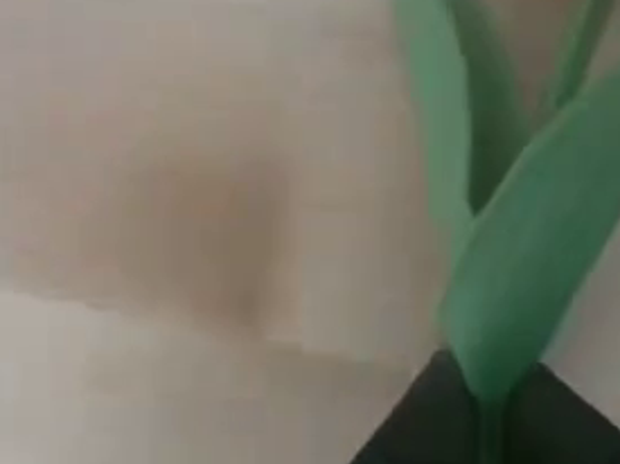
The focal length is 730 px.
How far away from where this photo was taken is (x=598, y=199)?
9.1 centimetres

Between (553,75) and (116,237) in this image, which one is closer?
(553,75)

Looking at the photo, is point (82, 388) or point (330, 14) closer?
point (330, 14)

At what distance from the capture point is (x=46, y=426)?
0.127 m

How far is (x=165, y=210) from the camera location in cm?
11.4

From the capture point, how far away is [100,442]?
0.413 ft

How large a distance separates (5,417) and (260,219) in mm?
58

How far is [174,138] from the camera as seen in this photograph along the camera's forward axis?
111 millimetres

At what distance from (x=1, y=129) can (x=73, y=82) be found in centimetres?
1.4

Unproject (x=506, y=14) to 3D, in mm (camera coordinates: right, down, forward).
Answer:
(26, -29, 94)

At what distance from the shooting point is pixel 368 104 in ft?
0.336

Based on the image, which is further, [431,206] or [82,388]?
[82,388]

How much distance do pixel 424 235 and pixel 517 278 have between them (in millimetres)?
16

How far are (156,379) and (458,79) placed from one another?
6.7cm

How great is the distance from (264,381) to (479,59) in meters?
0.059

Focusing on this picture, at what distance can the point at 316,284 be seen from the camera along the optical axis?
111 mm

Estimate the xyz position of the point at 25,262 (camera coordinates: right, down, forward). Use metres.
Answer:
(-0.044, 0.005, 0.121)

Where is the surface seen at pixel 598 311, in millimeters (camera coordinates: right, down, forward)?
(42, 12, 100)

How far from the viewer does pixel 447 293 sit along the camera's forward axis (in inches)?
3.90

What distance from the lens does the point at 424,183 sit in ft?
0.335
